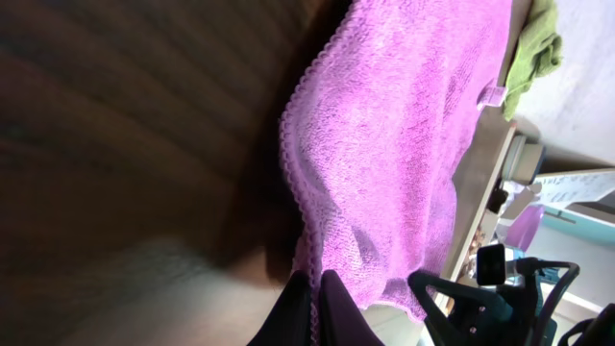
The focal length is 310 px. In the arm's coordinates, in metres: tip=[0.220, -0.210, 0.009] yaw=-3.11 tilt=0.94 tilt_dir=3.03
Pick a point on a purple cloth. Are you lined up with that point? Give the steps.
Purple cloth: pixel (381, 114)
Spot straight below the gripper: (250, 248)
Offset right in the image ≈ 0.070 m
Offset up in the image ≈ 0.029 m
Image right, in the arm's axes = (cos(yaw), sin(yaw)) = (cos(-3.11), sin(-3.11)) = (-1.000, -0.032)
Image up, in the arm's axes = (-sin(yaw), cos(yaw)) = (0.032, -1.000)
Move = offset right × image right + offset up × image up = 0.070 × (-1.000, -0.032) + 0.029 × (0.032, -1.000) = (-0.069, -0.031) m
Target = tip + move = (0.220, -0.210) + (-0.069, -0.031) = (0.151, -0.241) m
Length of the move = √((-0.069)² + (-0.031)²) = 0.076 m
Lined up (within 0.02 m)? 0.076 ≥ 0.02, so no
